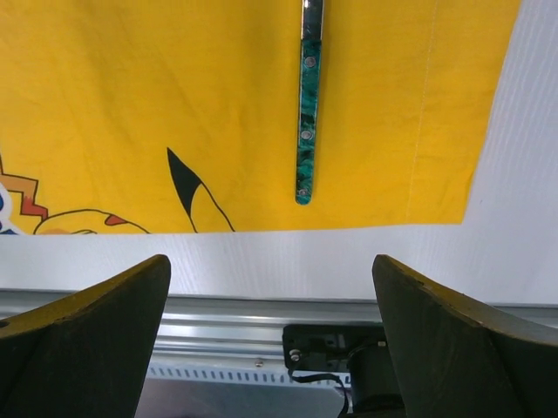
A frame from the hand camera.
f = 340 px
The yellow cloth located at <111, 83> lies ahead of the gripper tips, along the gripper axis, by 12.9 centimeters.
The lateral shift required before the jaws line up with the yellow cloth located at <111, 83> is 10.7 centimeters to the left.
